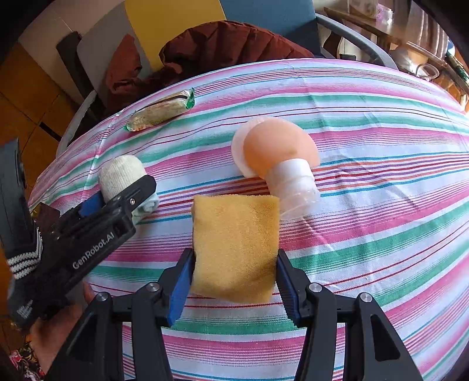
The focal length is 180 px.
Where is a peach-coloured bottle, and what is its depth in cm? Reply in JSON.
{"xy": [269, 148], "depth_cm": 12.5}
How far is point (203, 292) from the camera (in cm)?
10.9
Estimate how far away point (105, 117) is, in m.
0.554
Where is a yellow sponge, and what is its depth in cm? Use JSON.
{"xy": [235, 230], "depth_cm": 11.0}
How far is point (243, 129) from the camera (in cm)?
14.9
